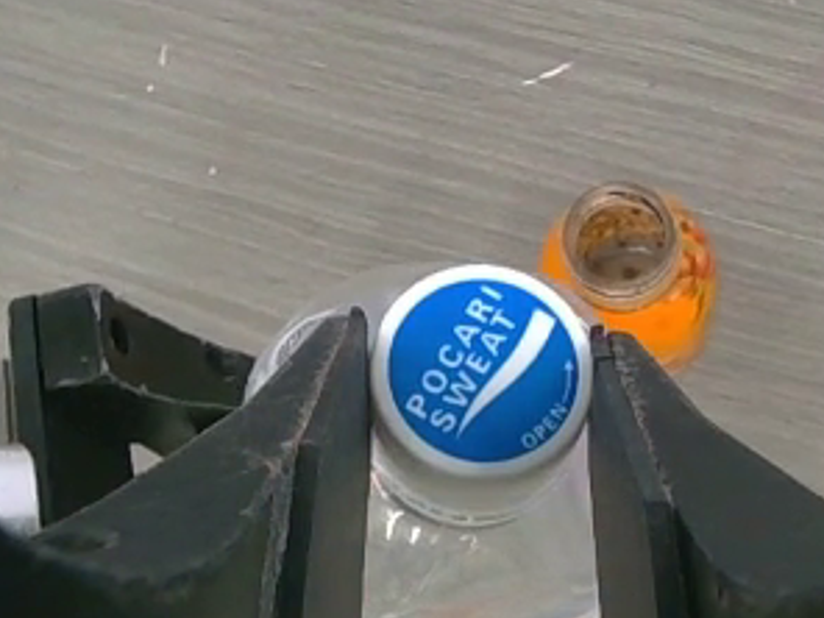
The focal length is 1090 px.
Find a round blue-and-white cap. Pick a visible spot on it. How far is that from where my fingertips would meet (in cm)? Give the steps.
Where the fingertips would meet: pixel (487, 358), depth: about 14.9 cm
Round blue-and-white cap: pixel (482, 352), depth: about 13.9 cm
Forward = object depth - fingertip depth = 13.9 - 14.9 = -1.0 cm
Right of the fingertips: about 0.0 cm
Down from the fingertips: about -0.2 cm
Distance = sqrt(forward^2 + right^2 + down^2) = sqrt((-1.0)^2 + 0.0^2 + (-0.2)^2) = 1.0 cm
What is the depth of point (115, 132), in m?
0.51
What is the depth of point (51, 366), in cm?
20.4
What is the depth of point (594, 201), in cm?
35.2
